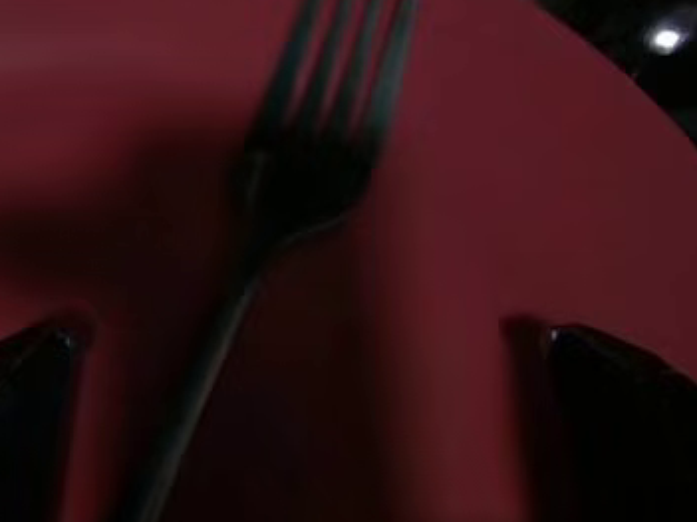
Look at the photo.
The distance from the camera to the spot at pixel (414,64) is 13.4 centimeters.
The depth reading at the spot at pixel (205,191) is 13.3 centimeters.
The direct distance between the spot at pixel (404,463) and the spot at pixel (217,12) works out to 8.0 centimeters.
